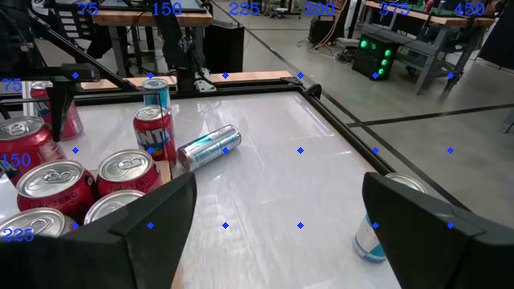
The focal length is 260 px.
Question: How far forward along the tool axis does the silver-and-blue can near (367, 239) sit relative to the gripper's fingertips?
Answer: roughly 211 mm

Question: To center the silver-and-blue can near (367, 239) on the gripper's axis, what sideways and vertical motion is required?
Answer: right: 153 mm, down: 207 mm

